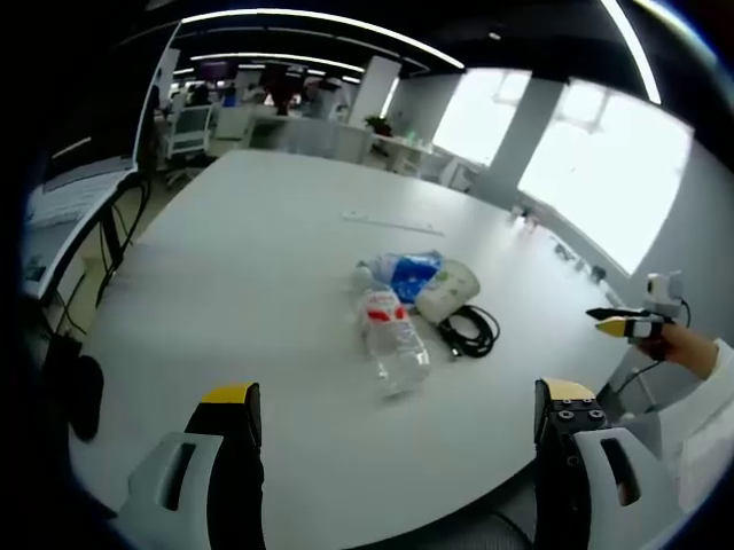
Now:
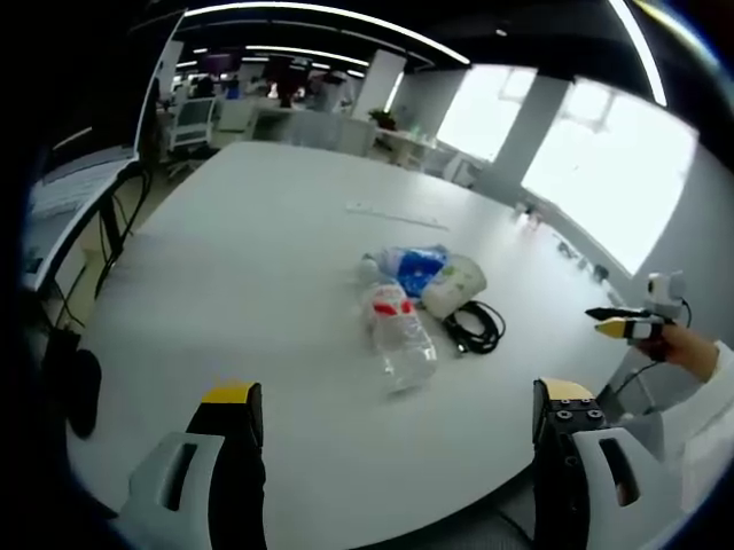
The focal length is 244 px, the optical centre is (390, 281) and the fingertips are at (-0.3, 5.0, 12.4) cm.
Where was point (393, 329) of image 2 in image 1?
[386, 334]
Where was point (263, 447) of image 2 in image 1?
[261, 447]
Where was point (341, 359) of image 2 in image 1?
[336, 364]
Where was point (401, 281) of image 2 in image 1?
[395, 287]
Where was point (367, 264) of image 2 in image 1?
[361, 271]
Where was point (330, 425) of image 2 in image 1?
[326, 428]
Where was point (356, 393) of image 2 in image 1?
[351, 397]
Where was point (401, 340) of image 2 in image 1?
[395, 346]
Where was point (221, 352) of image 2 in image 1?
[220, 357]
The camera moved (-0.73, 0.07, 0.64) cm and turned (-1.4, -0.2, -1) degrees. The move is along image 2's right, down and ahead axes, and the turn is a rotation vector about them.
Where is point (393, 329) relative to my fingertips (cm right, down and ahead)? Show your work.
Match in image 1: (386, 334)
Lens distortion: small
Without the rotation = (386, 334) rotated by (1.4, 0.2, 1) degrees = (386, 328)
Parallax in x = 386 − 393 = -7 px, too small to triangulate
Depth by eye ≈ 25.5 cm
Right of the camera = (x − centre x) × depth ÷ focal length = (393 − 390) × 25.5 ÷ 244 = 0.3 cm
Down from the camera = (y − centre y) × depth ÷ focal length = (329 − 281) × 25.5 ÷ 244 = 5.0 cm
Offset = (right, down, depth) − fingertips = (0.3, 5.0, 25.5) − (-0.3, 5.0, 12.4) = (0.6, 0.0, 13.1) cm
Between the fingers? no
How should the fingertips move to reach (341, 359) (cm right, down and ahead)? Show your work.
Match in image 1: (336, 364)
Lens distortion: small
Without the rotation = (336, 364) rotated by (1.4, 0.2, 1) degrees = (336, 356)
Parallax in x = 336 − 341 = -5 px, too small to triangulate
Depth by eye ≈ 25.7 cm
Right of the camera ≈ -5.5 cm
Down from the camera ≈ 8.6 cm
Offset = (right, down, depth) − fingertips = (-5.5, 8.6, 25.7) − (-0.3, 5.0, 12.4) = (-5.2, 3.6, 13.3) cm
Between the fingers? no
